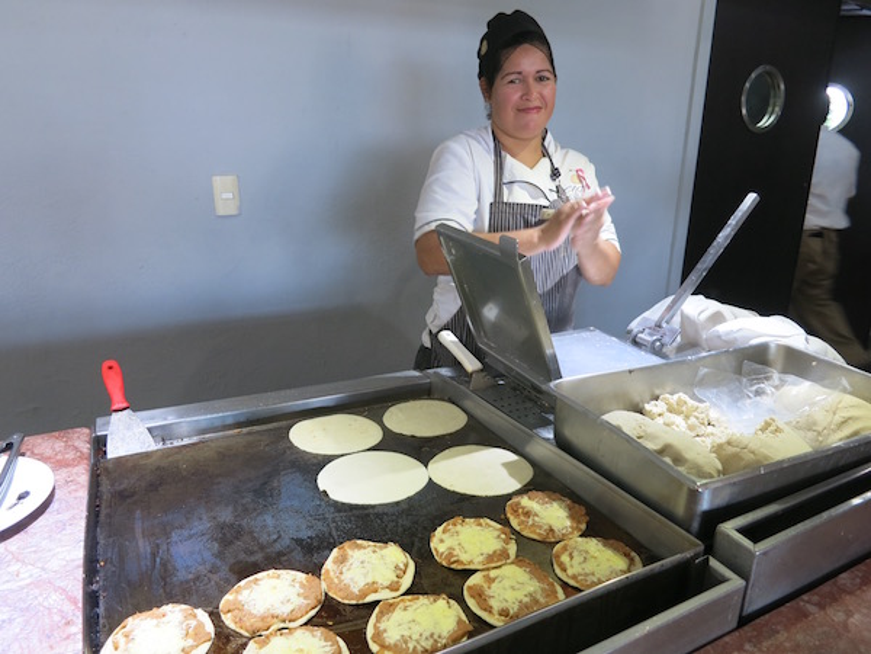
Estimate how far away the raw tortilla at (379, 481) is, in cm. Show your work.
Opposite edges: (317, 478), (428, 478)
Actual size ≈ 22.9 cm
Size in pixels = 428 - 317 = 111 px
Focal length ≈ 610 px
Distance = focal length * actual size / size in pixels = 610 * 22.9 / 111 = 125.8 cm
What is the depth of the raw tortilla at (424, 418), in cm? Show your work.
Opposite edges: (382, 419), (467, 419)
Actual size ≈ 20.8 cm
Size in pixels = 467 - 382 = 85 px
Distance = focal length * actual size / size in pixels = 610 * 20.8 / 85 = 149.3 cm
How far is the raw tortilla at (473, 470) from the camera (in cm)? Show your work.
Opposite edges: (427, 470), (533, 471)
Actual size ≈ 22.3 cm
Size in pixels = sqrt((533 - 427)^2 + (471 - 470)^2) = 106 px
Distance = focal length * actual size / size in pixels = 610 * 22.3 / 106 = 128.3 cm
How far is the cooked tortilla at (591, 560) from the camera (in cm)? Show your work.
Opposite edges: (556, 576), (630, 548)
Actual size ≈ 13.3 cm
Size in pixels = sqrt((630 - 556)^2 + (576 - 548)^2) = 79 px
Distance = focal length * actual size / size in pixels = 610 * 13.3 / 79 = 102.7 cm
